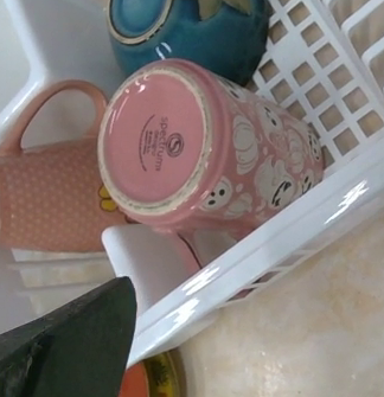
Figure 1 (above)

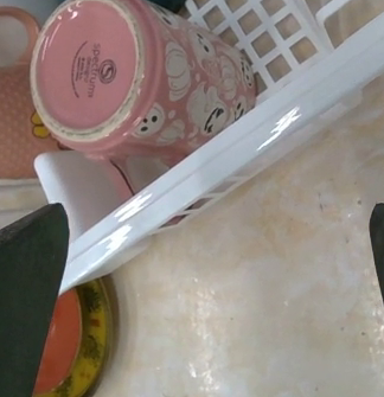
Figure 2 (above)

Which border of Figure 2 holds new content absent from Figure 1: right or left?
Right.

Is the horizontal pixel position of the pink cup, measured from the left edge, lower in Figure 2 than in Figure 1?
Yes.

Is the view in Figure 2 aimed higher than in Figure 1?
No.

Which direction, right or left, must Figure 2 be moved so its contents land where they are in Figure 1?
Right.

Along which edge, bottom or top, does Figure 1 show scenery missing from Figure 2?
Top.

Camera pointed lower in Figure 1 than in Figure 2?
No.

